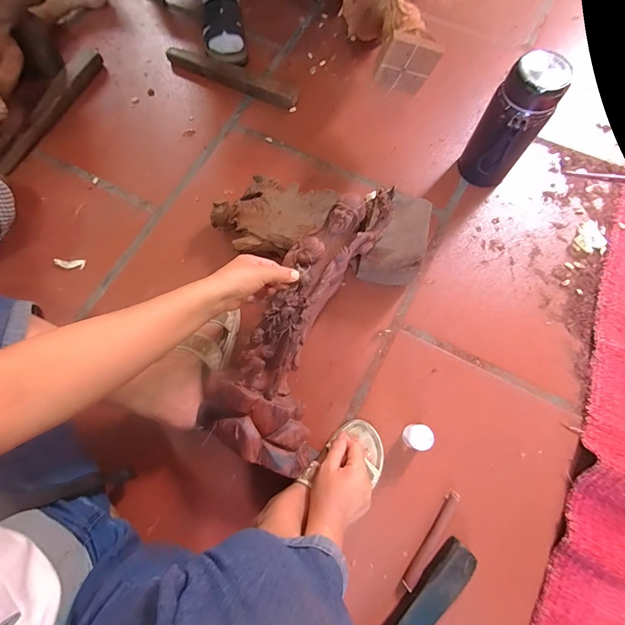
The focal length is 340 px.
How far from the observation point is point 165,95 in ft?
2.52

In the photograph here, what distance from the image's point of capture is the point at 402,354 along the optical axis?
588mm

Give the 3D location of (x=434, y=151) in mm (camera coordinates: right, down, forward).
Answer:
(256, -337, 706)

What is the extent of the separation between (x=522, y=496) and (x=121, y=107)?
3.614 feet

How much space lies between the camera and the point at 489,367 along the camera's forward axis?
57.6cm

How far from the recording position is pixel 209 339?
53.1cm

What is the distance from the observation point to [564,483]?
51.2 cm

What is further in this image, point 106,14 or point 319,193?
point 106,14

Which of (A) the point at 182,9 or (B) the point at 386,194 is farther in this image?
(A) the point at 182,9

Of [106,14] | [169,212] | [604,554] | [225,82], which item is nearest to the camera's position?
[604,554]

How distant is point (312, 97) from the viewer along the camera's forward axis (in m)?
0.76

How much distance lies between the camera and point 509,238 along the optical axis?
645mm

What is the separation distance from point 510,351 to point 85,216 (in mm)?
851

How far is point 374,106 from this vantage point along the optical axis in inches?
28.90

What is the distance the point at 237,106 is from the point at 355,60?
29.9 cm

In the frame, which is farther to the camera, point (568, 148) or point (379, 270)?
point (568, 148)

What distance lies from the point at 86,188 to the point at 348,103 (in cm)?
59.3

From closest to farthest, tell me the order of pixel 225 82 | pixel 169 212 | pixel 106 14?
pixel 169 212 < pixel 225 82 < pixel 106 14

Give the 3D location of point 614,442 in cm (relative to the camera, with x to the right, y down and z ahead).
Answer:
(47.8, 20.6, 53.3)

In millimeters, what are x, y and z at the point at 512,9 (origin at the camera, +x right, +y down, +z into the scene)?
(489, -740, 824)

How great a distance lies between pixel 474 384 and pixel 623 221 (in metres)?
0.44

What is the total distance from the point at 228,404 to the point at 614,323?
0.66 metres

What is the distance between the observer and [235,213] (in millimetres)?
602
